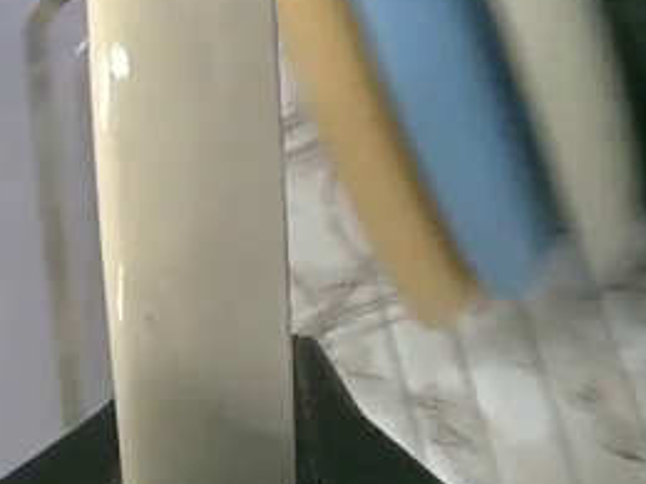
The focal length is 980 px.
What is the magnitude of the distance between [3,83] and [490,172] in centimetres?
28.9

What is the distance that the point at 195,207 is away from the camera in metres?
0.076

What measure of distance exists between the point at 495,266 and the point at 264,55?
23.9cm

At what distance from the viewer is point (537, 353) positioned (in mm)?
428

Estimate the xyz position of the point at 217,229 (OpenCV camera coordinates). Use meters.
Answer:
(-0.008, -0.001, 0.076)

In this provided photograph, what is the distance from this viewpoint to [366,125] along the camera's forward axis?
0.279 metres

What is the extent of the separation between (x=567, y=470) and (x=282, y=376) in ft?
1.154

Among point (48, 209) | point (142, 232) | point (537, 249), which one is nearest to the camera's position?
point (142, 232)

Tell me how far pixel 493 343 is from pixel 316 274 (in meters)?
0.101

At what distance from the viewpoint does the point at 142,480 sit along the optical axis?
3.25 inches

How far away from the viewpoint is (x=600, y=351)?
415mm

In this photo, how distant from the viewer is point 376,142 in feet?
0.919

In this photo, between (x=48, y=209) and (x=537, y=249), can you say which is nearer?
(x=537, y=249)

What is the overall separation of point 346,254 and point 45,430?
0.550 ft

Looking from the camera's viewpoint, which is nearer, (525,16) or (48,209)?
(525,16)

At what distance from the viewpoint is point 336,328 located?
47.9 centimetres

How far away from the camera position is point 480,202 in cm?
28.6

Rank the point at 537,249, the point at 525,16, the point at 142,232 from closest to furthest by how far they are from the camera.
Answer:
the point at 142,232 < the point at 525,16 < the point at 537,249

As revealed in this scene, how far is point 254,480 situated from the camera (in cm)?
8.3

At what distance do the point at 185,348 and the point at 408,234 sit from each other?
8.56 inches

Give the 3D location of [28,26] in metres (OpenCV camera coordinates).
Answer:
(-0.151, -0.111, 0.492)

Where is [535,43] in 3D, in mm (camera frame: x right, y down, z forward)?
(57, -53, 262)
